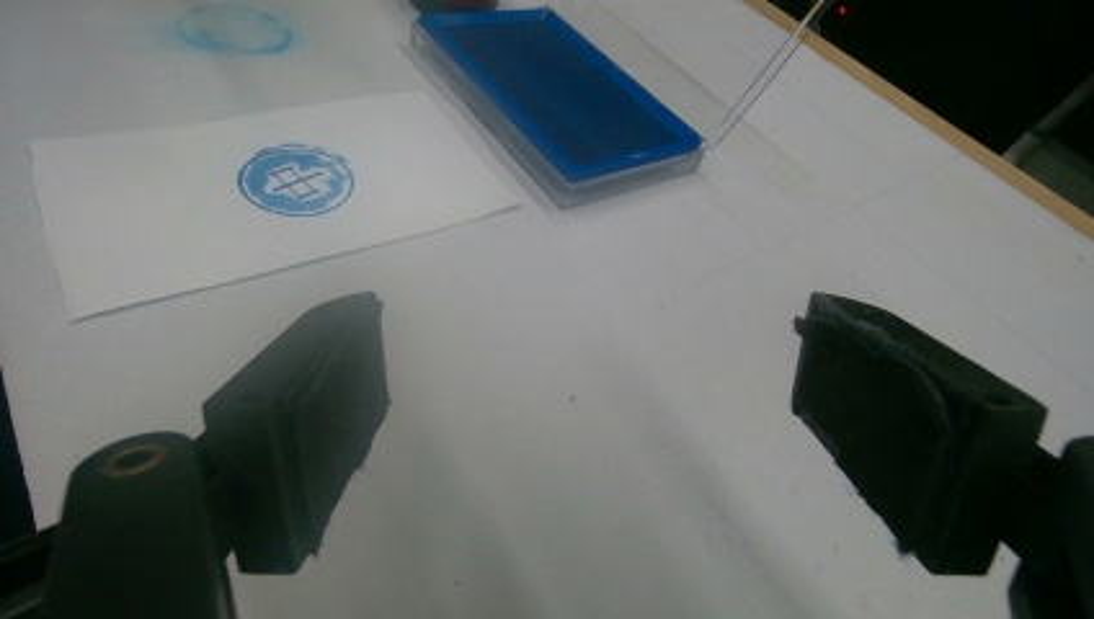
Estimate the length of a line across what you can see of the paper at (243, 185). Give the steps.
True span ~ 14.7 cm
Edges: (48, 233), (457, 134)
Span in the image = sqrt((457 - 48)**2 + (233 - 134)**2) = 421 px
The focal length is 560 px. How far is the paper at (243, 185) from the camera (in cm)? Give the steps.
Distance from the camera = focal length * true span / span in the image = 560 * 14.7 / 421 = 19.6 cm
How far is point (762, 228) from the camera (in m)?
0.263
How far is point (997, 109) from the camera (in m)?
1.399
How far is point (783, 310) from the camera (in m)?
0.230
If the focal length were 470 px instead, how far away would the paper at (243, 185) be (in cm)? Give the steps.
Distance from the camera = focal length * true span / span in the image = 470 * 14.7 / 421 = 16.4 cm
